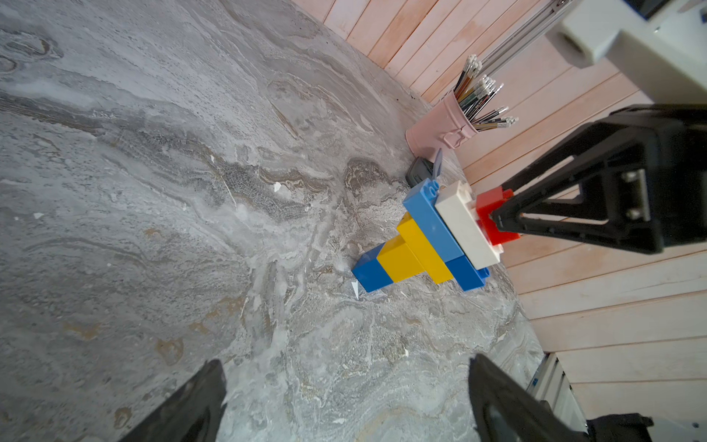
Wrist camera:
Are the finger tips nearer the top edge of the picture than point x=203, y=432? yes
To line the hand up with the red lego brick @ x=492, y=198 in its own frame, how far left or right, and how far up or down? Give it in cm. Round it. right 11 cm, up 2 cm
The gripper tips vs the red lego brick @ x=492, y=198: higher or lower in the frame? lower
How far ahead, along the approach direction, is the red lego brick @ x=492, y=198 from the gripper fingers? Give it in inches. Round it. about 4 in
